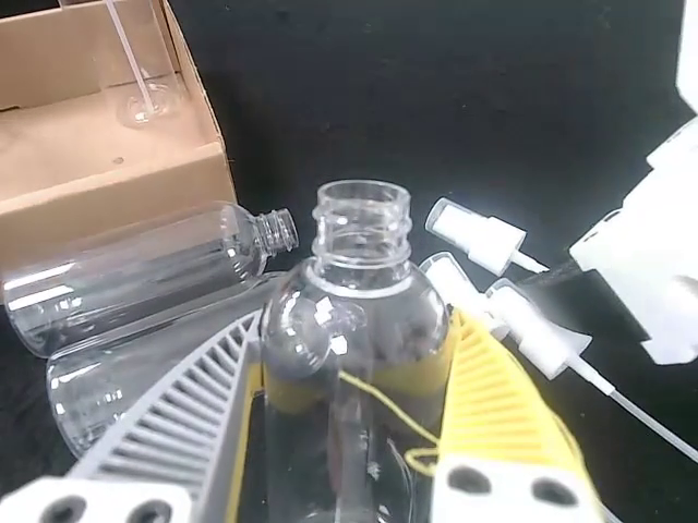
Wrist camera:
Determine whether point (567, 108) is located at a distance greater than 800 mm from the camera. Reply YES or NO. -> NO
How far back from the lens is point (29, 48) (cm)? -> The camera is 25.3 cm from point (29, 48).
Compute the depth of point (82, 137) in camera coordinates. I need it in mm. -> 289 mm, roughly.
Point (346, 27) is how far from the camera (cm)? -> Approximately 38.1 cm.
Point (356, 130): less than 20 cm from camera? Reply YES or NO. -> NO
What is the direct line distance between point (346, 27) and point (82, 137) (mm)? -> Somewhere around 209 mm.
